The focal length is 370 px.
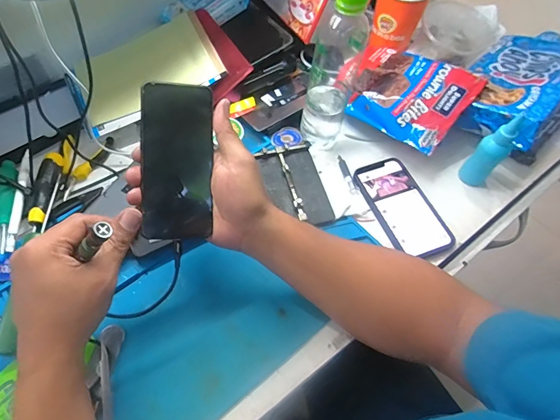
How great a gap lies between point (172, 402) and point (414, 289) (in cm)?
27.6

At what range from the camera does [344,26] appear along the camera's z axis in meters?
0.412

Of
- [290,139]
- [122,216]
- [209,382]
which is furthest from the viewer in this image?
[290,139]

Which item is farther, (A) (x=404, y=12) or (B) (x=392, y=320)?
(A) (x=404, y=12)

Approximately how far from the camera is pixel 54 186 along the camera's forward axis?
46.9cm

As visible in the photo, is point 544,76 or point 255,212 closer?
point 255,212

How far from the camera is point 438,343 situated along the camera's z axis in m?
0.376

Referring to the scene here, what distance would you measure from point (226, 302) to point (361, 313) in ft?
0.518

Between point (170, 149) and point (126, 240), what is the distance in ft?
0.337

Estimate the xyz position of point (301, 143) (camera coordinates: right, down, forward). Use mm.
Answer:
(30, -98, 554)

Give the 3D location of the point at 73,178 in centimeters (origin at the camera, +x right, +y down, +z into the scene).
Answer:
(-29.4, -4.5, 50.1)

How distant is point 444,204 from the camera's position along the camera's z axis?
54.2cm

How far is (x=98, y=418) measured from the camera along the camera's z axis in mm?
365

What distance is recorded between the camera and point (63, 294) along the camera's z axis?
27.7 centimetres

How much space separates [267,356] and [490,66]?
21.54 inches

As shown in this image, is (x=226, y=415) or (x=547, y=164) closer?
(x=226, y=415)

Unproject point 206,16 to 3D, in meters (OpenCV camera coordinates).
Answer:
(-0.120, -0.313, 0.589)

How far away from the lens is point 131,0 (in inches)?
24.72

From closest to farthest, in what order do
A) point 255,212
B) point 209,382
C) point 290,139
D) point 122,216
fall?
point 122,216
point 255,212
point 209,382
point 290,139

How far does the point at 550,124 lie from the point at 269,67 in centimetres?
43.6

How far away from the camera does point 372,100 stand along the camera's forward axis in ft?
1.865

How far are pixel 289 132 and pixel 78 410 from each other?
0.437 m

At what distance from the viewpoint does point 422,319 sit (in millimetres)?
372
